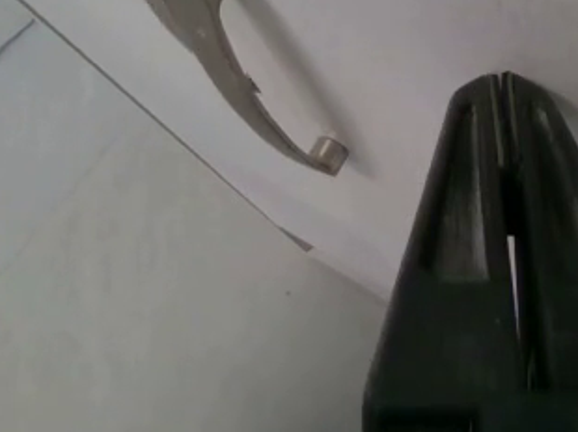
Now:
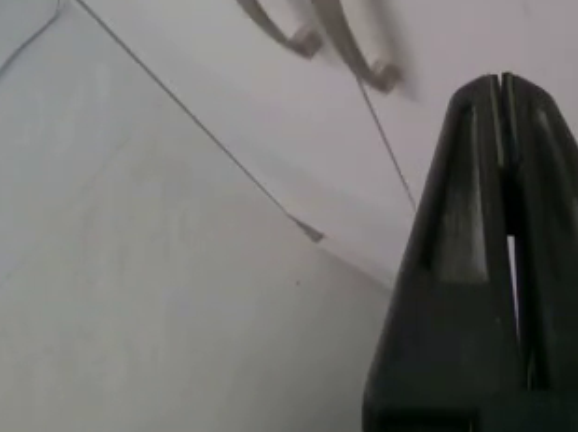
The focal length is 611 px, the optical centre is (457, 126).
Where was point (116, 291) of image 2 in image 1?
[101, 297]
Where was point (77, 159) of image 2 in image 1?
[61, 159]
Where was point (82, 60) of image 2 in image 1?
[66, 56]
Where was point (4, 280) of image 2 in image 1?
out of view
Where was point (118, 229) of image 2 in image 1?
[103, 233]
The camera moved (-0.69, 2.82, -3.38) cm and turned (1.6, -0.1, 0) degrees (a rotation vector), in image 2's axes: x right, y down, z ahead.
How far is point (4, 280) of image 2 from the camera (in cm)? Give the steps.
In image 1: out of view, so can't triangulate
Depth ≈ 100.1 cm
